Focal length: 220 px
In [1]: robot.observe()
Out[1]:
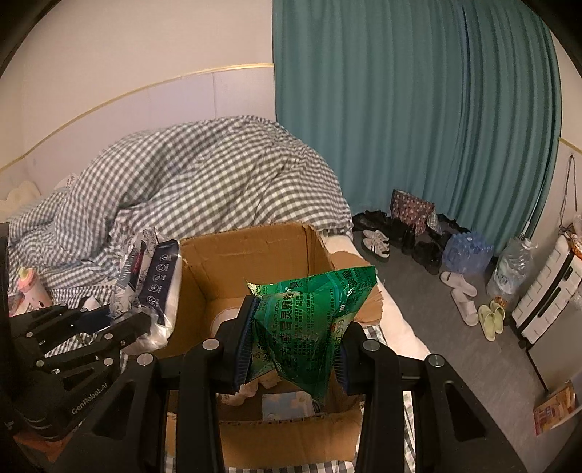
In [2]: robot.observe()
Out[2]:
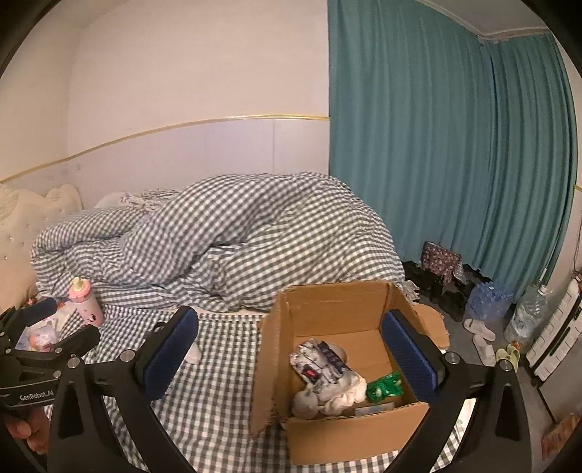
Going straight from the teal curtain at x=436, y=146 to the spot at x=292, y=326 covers 165.4 centimetres.
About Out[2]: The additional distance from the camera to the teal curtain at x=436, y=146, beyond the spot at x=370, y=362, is 90.5 centimetres.
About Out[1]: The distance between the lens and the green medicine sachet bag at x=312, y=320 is 9.3 centimetres.
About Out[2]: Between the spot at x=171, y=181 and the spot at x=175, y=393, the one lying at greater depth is the spot at x=171, y=181.
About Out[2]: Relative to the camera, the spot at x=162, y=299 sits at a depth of 56.9 centimetres.
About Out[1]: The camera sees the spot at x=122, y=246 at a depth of 43.6 centimetres.
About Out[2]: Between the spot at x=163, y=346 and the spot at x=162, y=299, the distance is 60.5 centimetres.
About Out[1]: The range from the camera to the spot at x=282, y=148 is 51.9 centimetres.
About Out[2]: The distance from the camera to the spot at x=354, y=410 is 30.0 centimetres.
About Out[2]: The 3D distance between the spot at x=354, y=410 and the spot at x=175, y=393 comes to 35.0 centimetres.
